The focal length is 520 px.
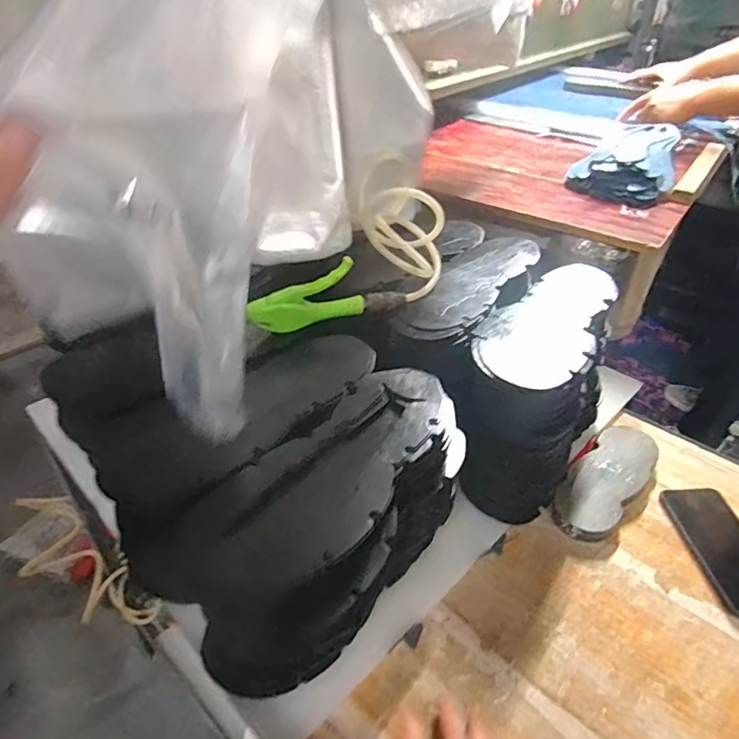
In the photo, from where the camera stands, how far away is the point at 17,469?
1497 millimetres

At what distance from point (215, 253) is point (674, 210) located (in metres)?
0.778

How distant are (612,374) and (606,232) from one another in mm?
222

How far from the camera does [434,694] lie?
0.460m

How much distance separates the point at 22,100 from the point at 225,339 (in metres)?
0.195

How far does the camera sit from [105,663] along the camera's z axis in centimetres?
110.8

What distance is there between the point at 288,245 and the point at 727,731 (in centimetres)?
62.3

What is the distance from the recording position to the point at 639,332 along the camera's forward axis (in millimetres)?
2048

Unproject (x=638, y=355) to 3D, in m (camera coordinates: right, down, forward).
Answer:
(1.052, -0.053, 2.024)

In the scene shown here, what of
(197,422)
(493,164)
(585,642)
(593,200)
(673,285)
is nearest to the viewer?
(197,422)

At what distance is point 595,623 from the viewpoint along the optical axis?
1.699ft

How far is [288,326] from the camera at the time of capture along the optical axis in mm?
567

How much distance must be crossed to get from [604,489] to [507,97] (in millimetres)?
1174

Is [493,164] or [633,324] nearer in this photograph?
[493,164]

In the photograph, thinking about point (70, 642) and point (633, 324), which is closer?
point (70, 642)

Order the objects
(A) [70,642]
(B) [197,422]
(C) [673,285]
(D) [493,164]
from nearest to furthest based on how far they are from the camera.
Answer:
(B) [197,422] → (D) [493,164] → (A) [70,642] → (C) [673,285]

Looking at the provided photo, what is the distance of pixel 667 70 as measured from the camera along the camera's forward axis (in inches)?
54.19

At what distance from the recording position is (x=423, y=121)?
24.81 inches

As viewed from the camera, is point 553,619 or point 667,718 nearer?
point 667,718

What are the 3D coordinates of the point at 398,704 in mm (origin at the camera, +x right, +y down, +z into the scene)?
(26, 297, 457)

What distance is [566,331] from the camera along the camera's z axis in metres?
0.581

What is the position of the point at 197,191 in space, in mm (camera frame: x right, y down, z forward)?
(-117, -120, 355)

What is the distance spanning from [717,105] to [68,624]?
1775mm
